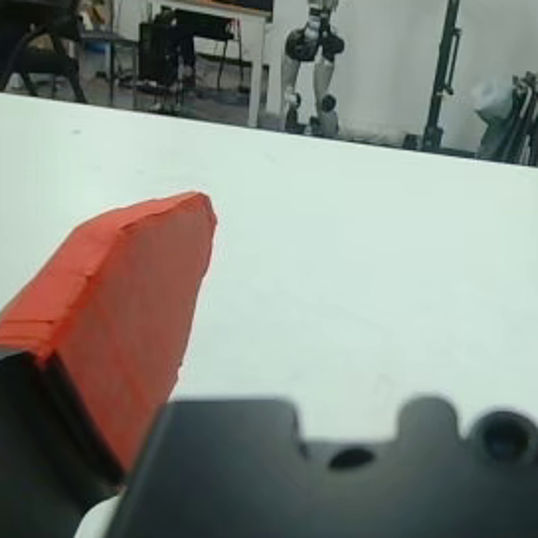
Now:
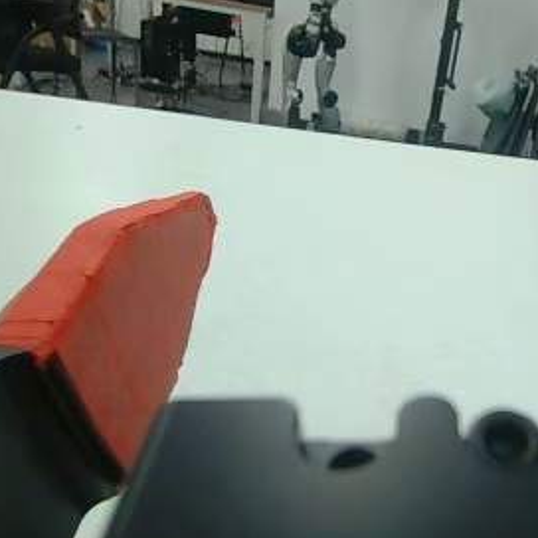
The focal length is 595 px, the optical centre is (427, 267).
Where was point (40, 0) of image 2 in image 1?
[39, 3]
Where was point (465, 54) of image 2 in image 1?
[464, 60]
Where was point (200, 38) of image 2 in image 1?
[199, 41]
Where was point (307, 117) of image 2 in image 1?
[305, 121]
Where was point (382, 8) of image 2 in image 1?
[381, 14]
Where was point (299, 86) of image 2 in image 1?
[298, 90]
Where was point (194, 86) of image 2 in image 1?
[193, 89]
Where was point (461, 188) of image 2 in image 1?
[460, 192]
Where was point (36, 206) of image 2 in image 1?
[34, 206]
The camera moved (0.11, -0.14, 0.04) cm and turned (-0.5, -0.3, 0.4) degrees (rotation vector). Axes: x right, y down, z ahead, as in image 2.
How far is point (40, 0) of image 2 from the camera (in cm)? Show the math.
Same point in image 1: (39, 3)
Lens distortion: small
Corrected for the turn = (39, 3) rotated by (0.5, 0.3, -0.4) degrees = (40, 0)
Parallax in x = 40 - 40 = 0 px, too small to triangulate
Estimated depth ≈ 218.3 cm
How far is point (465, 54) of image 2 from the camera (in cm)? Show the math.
Same point in image 1: (464, 60)
Lens distortion: small
Corrected for the turn = (464, 60) rotated by (0.5, 0.3, -0.4) degrees = (466, 54)
Parallax in x = 466 - 465 = 1 px, too small to triangulate
Estimated depth ≈ 282.9 cm
